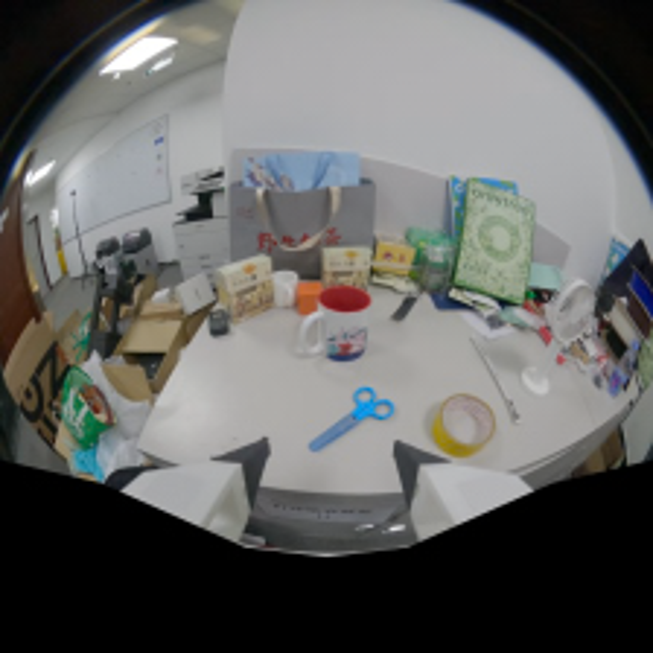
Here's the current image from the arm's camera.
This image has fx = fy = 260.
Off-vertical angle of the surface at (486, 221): 24 degrees
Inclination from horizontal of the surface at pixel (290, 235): 84 degrees
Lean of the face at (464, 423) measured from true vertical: 90 degrees
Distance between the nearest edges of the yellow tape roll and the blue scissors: 58 mm
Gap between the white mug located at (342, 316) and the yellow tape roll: 147 mm
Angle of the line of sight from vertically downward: 53 degrees
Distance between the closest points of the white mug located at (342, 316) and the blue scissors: 61 mm
